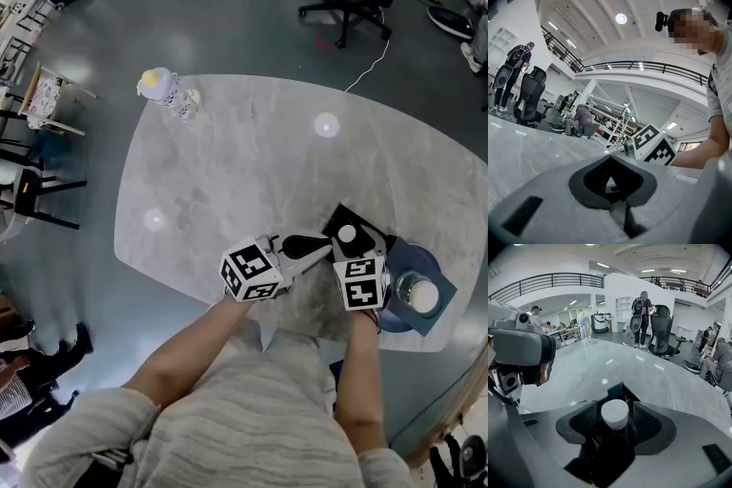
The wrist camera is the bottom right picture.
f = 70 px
the spot at (580, 328) observed depth - 18.6 inches
camera range gap the spot at (646, 345) over the spot at (663, 365) - 81.2 inches
depth order the spot at (658, 332) vs the spot at (652, 344) - farther - The spot at (652, 344)
farther of the spot at (634, 362) and the spot at (598, 387) - The spot at (634, 362)
